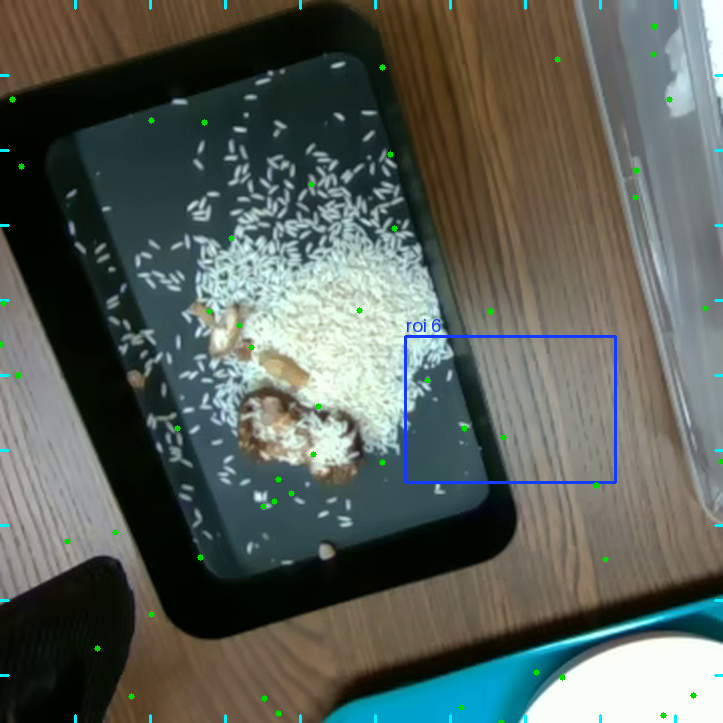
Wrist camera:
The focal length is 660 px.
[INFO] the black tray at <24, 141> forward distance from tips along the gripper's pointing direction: 9.6 in
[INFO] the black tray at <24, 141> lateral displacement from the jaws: 7.7 in to the left
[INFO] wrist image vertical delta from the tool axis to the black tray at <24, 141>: 1.3 in up
